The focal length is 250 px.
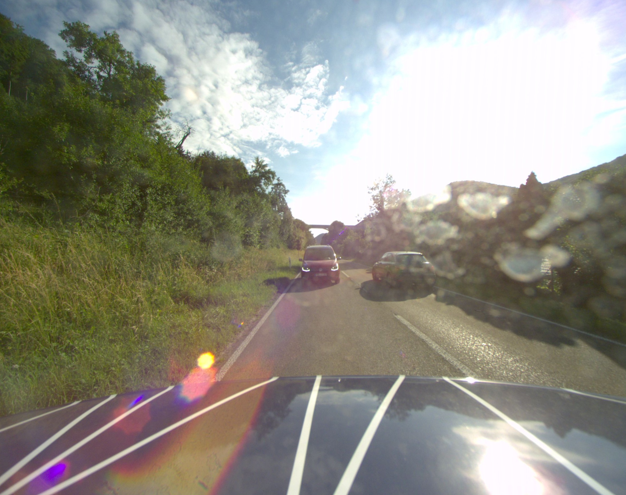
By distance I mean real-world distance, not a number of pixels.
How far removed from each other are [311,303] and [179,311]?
365cm

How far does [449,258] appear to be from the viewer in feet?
51.8

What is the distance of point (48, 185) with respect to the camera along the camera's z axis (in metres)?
6.89

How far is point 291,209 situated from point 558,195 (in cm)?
3656

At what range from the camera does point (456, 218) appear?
45.4ft

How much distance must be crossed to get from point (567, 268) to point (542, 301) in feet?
4.70

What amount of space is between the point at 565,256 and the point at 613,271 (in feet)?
5.71

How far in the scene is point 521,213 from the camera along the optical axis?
9.74 metres

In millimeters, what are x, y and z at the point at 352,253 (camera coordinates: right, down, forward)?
(8391, 1264, 51119)

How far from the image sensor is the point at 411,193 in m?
38.3

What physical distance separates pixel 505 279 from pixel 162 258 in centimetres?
1396

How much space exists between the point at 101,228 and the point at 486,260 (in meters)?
15.4

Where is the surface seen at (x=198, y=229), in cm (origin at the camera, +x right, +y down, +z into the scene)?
(-571, -87, 1254)

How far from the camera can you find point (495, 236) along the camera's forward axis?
10991 millimetres

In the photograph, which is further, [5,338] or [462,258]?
[462,258]

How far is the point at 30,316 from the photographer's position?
363cm

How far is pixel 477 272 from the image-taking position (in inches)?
491

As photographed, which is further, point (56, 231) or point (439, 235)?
point (439, 235)

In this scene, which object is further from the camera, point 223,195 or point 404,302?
point 223,195

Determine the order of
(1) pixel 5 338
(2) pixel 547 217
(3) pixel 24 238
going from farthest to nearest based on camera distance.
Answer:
(2) pixel 547 217
(3) pixel 24 238
(1) pixel 5 338

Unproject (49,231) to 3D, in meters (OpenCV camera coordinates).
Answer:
(-6.51, -0.39, 6.28)

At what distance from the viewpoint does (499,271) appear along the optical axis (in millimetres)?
10812

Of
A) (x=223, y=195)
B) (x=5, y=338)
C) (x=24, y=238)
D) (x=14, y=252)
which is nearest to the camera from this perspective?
(x=5, y=338)
